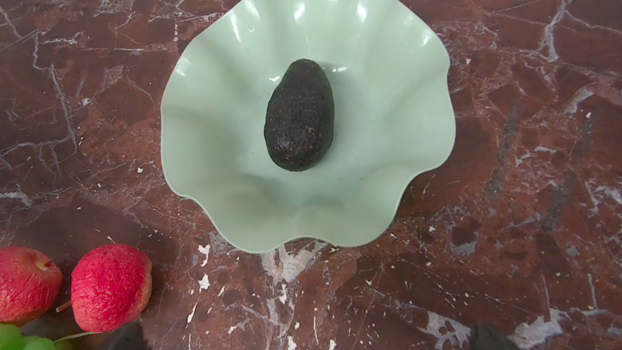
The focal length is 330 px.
which way must the red apple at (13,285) travel sideways to end up centred in the photo? Answer in JSON.
=> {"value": "right"}
so is the fruit bowl at (335,23) more than 560 mm from the fingertips in a straight line or what? Answer in JSON.
=> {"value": false}
In the picture, is the red apple further left or further right than the dark avocado? Answer in JSON.
=> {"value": "left"}
The fruit bowl at (335,23) remains still. In the picture, must the dark avocado travel down or up to get to it? Answer in JSON.
=> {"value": "up"}
With the dark avocado as the fixed target, is the red apple moved down or up in the image? Answer in JSON.
=> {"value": "up"}
